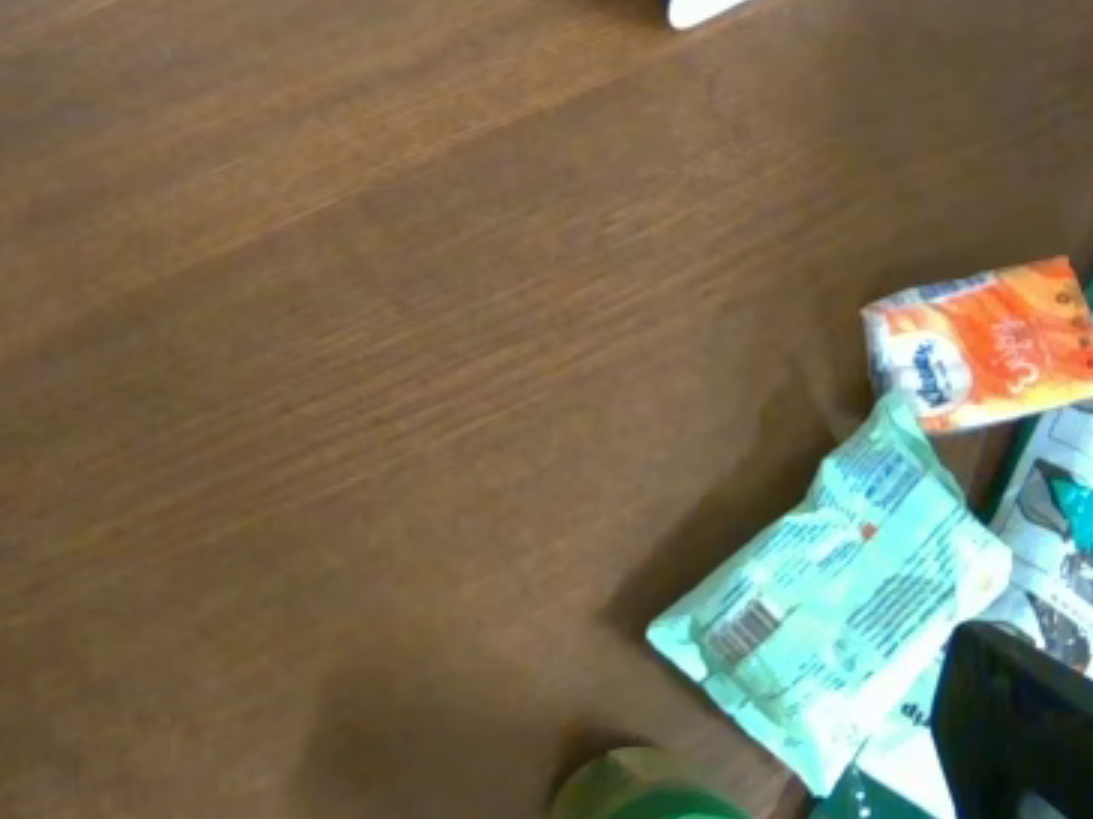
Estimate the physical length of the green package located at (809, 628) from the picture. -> 113 mm
